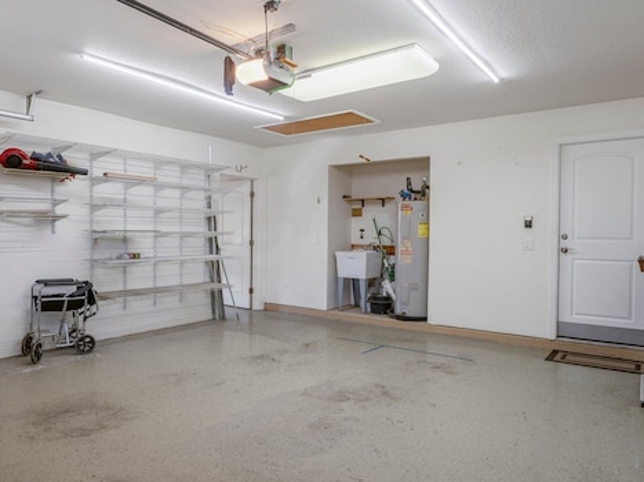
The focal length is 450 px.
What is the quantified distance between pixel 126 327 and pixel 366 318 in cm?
317

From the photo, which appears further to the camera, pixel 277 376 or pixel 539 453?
pixel 277 376

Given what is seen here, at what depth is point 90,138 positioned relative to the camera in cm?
501

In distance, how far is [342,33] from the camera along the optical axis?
3.18m

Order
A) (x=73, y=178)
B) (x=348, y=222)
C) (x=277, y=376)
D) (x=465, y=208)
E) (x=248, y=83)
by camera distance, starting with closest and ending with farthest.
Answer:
(x=248, y=83) → (x=277, y=376) → (x=73, y=178) → (x=465, y=208) → (x=348, y=222)

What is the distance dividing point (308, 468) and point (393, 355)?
7.95 ft

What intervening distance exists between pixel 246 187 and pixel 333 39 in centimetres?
434

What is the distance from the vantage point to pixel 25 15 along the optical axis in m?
2.82

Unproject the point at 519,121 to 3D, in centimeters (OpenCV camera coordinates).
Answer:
(227, -138, 533)

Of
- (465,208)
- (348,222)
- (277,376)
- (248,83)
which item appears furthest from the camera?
(348,222)

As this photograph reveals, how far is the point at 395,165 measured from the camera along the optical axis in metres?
7.11

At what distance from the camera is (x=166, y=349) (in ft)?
15.7

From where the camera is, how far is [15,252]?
4.42 meters

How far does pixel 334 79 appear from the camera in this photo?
4053mm

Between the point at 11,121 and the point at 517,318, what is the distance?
19.3 feet

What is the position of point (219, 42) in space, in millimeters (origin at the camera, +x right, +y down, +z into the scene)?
(-746, -1449, 3225)

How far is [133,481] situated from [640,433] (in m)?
3.08

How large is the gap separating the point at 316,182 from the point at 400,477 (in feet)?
16.6

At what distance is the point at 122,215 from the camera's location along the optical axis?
5.38 metres

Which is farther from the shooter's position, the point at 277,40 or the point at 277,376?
the point at 277,376

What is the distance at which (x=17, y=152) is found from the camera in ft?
13.4

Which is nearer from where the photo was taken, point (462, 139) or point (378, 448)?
point (378, 448)

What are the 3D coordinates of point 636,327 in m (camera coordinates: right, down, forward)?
(3.24, 0.89, 4.79)
